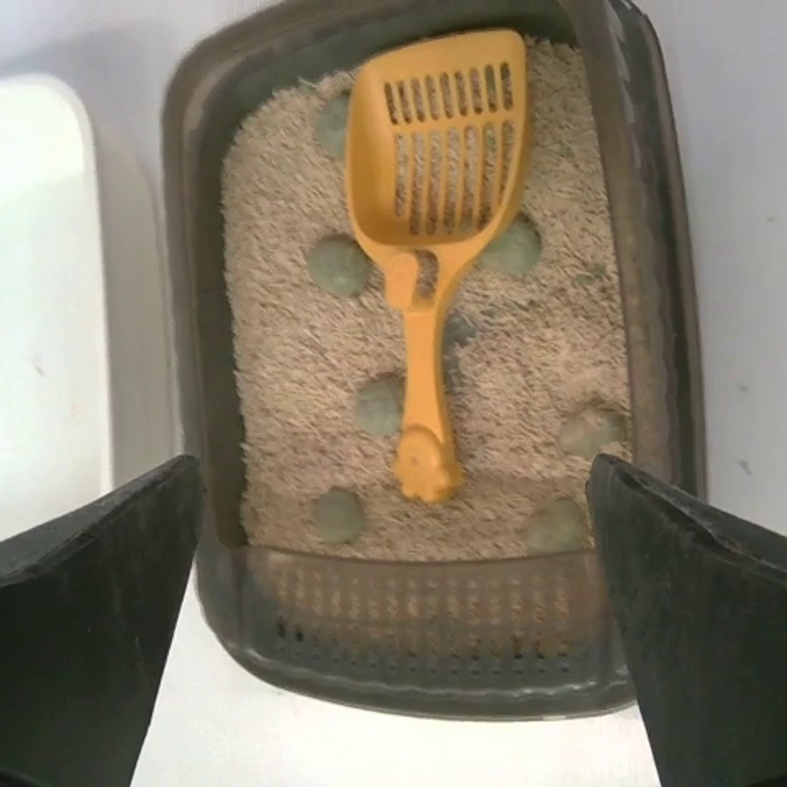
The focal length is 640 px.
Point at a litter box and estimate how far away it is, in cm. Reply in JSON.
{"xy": [486, 638], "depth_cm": 29.0}
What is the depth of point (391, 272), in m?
0.331
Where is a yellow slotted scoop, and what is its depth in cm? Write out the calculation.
Pixel: (438, 107)
Endpoints: (437, 40), (437, 500)
Span in the image = 500 − 40 = 460 px
True span ≈ 24.3 cm
Depth = focal length × true span / span in the image = 640 × 24.3 / 460 = 33.8 cm
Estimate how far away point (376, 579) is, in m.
0.312
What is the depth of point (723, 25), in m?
0.333
